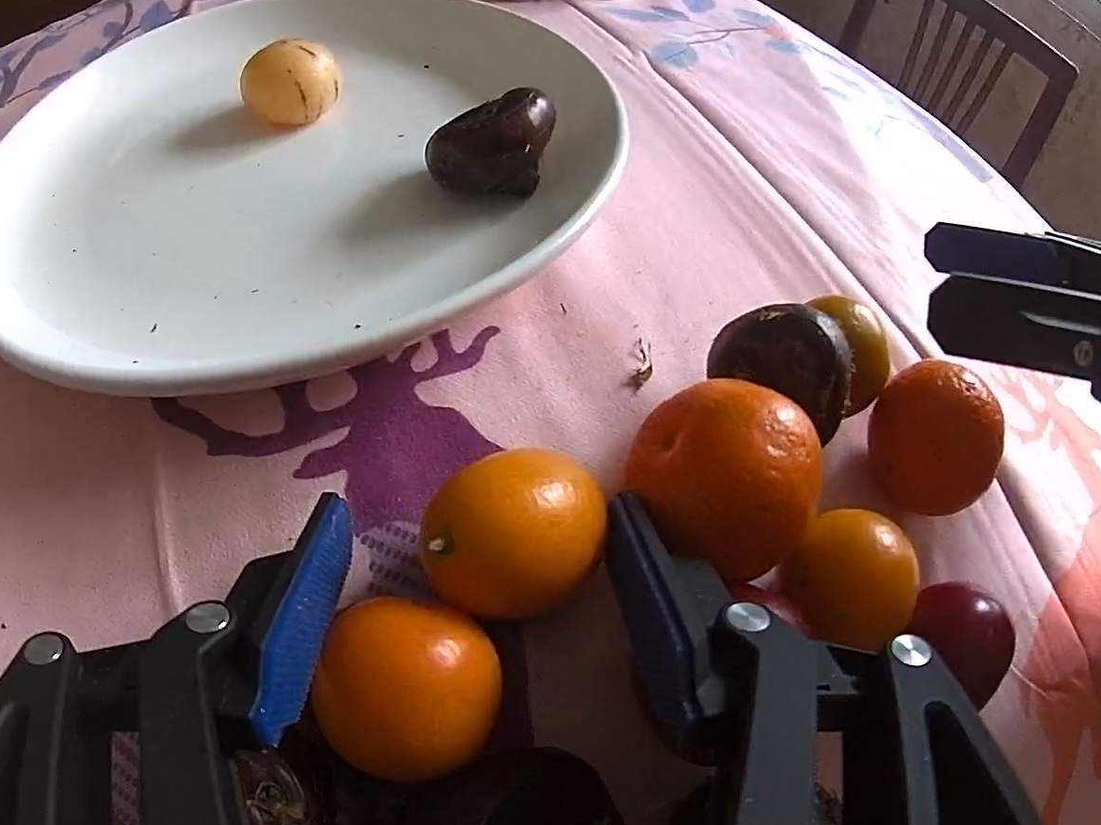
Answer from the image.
### If the dark purple fruit at (489, 142) is tapped gently on its right side as the camera sees it, so it shifts a bit, are the yellow fruit at (288, 81) and the dark purple fruit at (489, 142) closer together or further apart afterwards?
closer together

### If I exchange the positions of the dark purple fruit at (489, 142) and the yellow fruit at (288, 81), which way does the dark purple fruit at (489, 142) travel in this photo, left or right?
left

